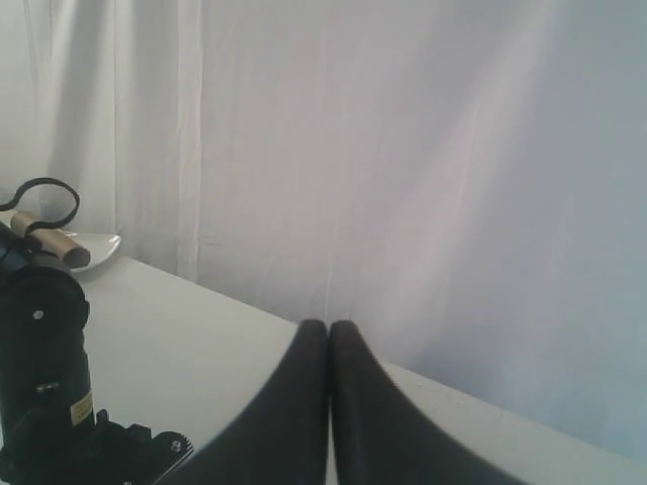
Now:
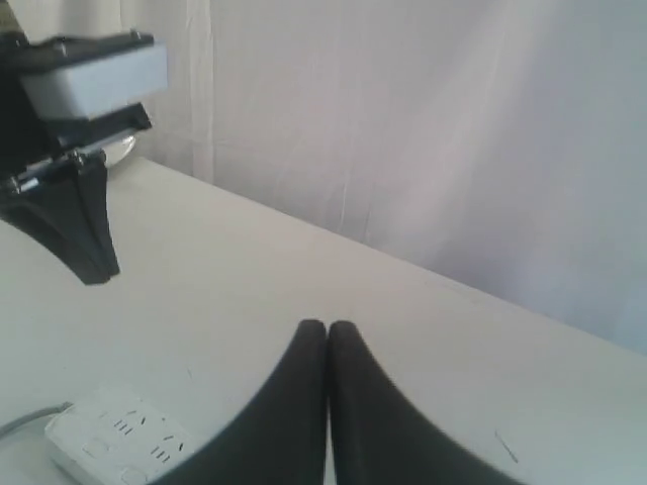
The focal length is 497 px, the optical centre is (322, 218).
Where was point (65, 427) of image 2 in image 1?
out of view
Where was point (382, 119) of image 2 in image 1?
[362, 221]
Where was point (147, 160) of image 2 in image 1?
[131, 259]
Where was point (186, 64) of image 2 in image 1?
[175, 168]
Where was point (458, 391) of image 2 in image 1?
out of view
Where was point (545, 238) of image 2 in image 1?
[524, 338]
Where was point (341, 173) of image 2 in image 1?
[323, 271]
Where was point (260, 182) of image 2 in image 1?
[243, 280]
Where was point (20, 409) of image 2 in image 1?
out of view
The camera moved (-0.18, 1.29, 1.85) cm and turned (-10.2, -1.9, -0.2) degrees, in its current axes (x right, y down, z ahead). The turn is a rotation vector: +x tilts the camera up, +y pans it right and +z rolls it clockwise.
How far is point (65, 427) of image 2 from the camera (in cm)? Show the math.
In image 1: out of view, so can't triangulate
Depth ≈ 40.1 cm
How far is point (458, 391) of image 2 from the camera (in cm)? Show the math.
In image 1: out of view, so can't triangulate
Depth ≈ 50.8 cm
